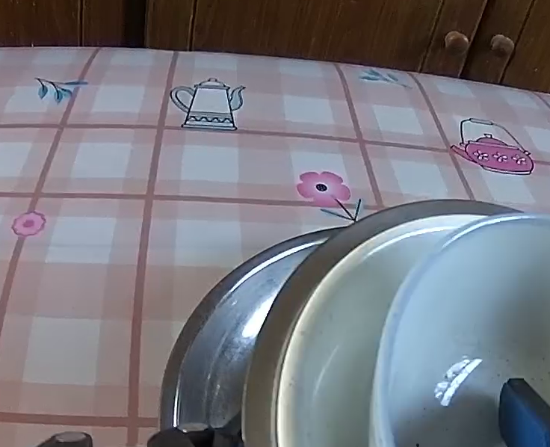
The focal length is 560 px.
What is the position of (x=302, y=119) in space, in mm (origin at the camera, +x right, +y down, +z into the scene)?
(17, -71, 378)

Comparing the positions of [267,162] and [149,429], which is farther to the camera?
[267,162]

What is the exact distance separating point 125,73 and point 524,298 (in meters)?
0.340

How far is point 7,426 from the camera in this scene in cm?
19.7

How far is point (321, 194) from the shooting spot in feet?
1.057

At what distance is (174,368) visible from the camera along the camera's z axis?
0.192 m

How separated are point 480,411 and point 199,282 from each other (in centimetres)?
16.0

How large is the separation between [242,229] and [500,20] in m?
0.456

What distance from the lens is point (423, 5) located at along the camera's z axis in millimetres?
568

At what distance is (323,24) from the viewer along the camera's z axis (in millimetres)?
584

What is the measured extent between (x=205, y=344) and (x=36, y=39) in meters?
0.522

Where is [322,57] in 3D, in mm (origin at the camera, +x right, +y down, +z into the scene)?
(48, -188, 613)

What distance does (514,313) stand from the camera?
140mm

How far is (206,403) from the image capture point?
185 mm

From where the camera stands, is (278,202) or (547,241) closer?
(547,241)

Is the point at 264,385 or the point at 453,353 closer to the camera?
the point at 264,385

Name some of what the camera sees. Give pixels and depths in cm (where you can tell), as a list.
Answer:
- steel plate (220, 344): 20.4 cm
- larger white bowl (330, 359)
- table (25, 285): 24.9 cm

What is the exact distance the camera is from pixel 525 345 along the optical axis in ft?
0.464
